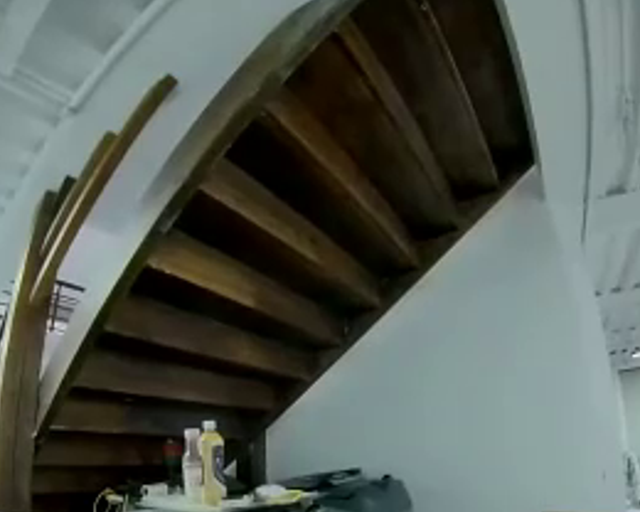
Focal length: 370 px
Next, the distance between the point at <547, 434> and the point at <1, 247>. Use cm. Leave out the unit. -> 331.5
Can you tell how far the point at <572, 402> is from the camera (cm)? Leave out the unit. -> 133.7
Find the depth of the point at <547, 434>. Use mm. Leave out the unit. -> 1320
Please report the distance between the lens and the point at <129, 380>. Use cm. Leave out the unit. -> 132.8
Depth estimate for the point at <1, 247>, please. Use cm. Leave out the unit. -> 208.7
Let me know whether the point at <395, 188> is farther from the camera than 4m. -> Nope
